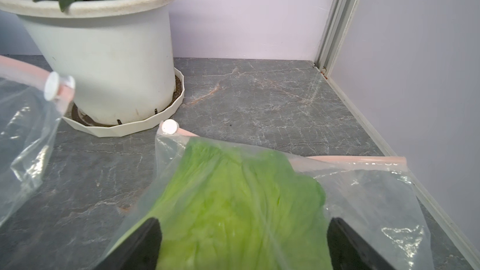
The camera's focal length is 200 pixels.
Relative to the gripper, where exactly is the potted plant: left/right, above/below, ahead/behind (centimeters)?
left by 13.6, up by 9.8, forward by 13.4
